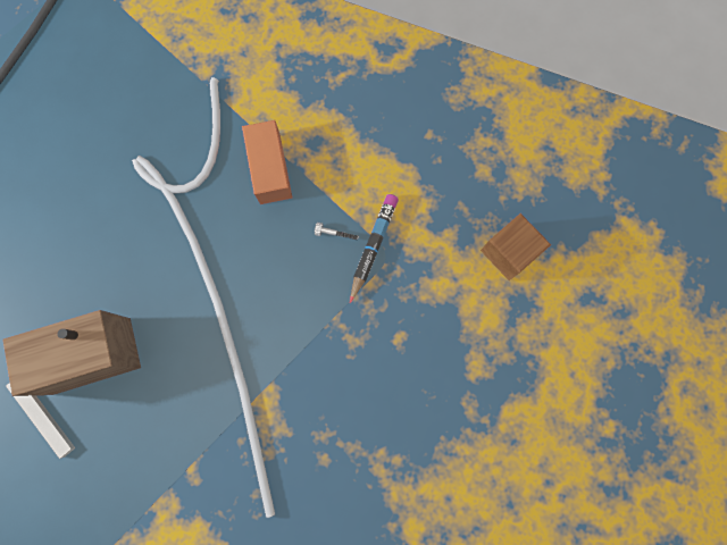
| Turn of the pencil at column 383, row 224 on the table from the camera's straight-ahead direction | 23 degrees |
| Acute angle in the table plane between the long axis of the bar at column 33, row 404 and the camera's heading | 41 degrees |
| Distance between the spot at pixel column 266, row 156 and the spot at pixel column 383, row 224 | 10 cm |
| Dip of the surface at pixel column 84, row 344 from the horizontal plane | 0 degrees |
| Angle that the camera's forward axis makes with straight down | 12 degrees |
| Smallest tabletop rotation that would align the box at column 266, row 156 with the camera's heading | 11 degrees |
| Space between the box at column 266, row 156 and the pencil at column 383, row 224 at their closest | 7 cm |
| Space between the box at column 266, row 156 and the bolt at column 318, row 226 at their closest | 3 cm |
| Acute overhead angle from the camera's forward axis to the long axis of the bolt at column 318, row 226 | 76 degrees |
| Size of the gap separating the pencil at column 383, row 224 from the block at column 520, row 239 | 7 cm |
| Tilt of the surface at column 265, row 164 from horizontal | 0 degrees |
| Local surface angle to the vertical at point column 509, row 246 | 90 degrees |
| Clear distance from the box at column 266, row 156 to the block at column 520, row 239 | 14 cm |
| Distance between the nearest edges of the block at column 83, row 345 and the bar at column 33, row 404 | 1 cm |
